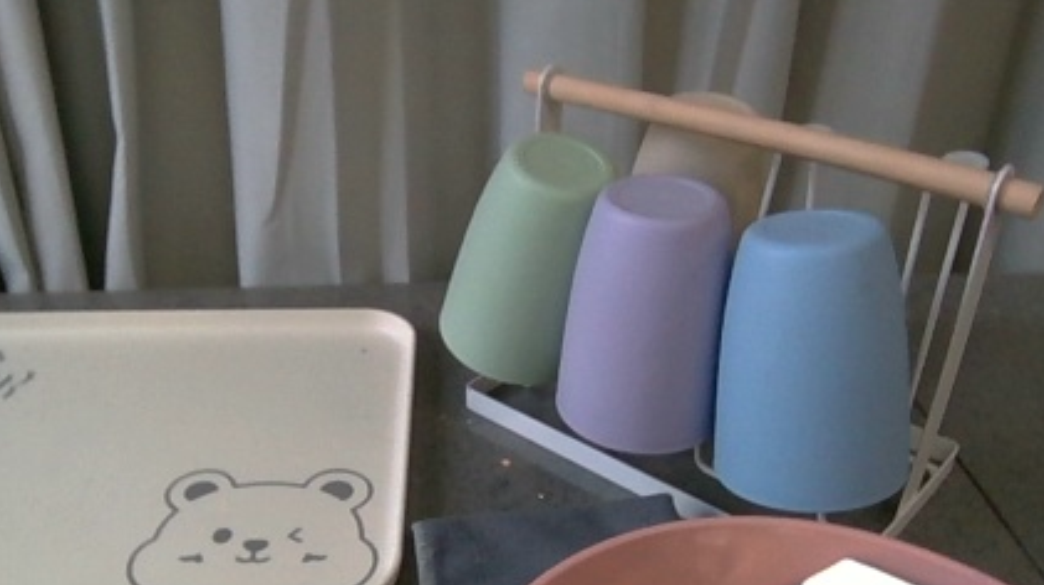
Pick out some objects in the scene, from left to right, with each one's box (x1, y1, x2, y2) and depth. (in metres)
green cup: [439, 134, 615, 387], 0.468 m
purple cup: [555, 174, 732, 454], 0.404 m
beige cup: [632, 92, 771, 238], 0.481 m
blue cup: [714, 208, 910, 513], 0.377 m

